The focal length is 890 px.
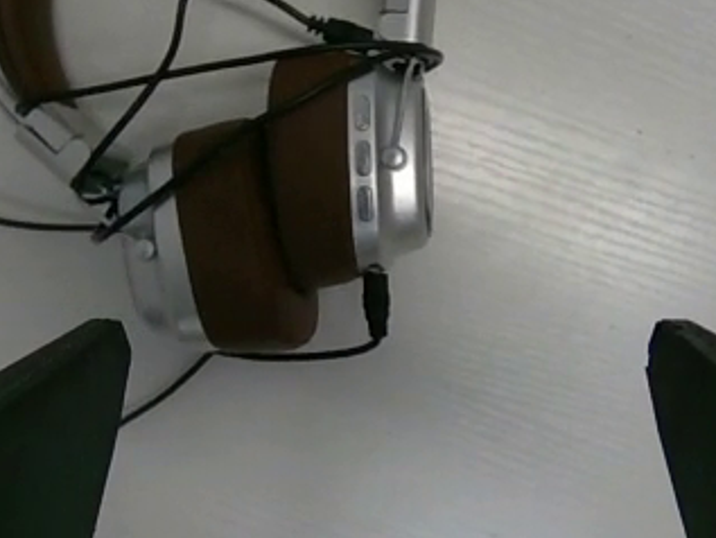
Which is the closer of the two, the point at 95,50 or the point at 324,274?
the point at 324,274

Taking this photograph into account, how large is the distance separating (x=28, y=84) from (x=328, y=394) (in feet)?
0.487

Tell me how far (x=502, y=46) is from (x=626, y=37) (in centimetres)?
4.6

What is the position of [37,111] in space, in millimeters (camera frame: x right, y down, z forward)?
(-100, -49, 280)

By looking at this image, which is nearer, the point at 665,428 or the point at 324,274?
the point at 665,428

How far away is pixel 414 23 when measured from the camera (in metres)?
0.267

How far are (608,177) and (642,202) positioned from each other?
0.016 meters

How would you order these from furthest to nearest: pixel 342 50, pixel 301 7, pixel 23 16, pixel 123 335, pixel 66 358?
1. pixel 301 7
2. pixel 23 16
3. pixel 342 50
4. pixel 123 335
5. pixel 66 358

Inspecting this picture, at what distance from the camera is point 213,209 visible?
9.91 inches

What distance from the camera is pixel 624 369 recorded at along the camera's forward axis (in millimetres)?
331

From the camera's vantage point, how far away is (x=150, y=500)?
0.336m

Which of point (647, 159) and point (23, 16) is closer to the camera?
point (23, 16)

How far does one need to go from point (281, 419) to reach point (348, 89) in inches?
5.34

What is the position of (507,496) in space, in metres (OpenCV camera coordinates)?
(0.056, 0.085, 0.337)

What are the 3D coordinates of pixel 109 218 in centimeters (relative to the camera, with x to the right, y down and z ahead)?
(-7.3, -1.5, 26.7)

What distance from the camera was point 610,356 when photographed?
0.330 m

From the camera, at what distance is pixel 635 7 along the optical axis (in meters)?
0.313

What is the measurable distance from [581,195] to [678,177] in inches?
1.46

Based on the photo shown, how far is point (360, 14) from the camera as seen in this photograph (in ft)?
1.021

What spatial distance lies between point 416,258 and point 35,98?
0.140m

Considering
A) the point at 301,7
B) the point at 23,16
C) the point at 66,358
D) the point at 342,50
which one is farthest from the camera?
the point at 301,7

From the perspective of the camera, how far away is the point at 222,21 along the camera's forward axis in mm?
312

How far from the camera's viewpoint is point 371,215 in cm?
25.3
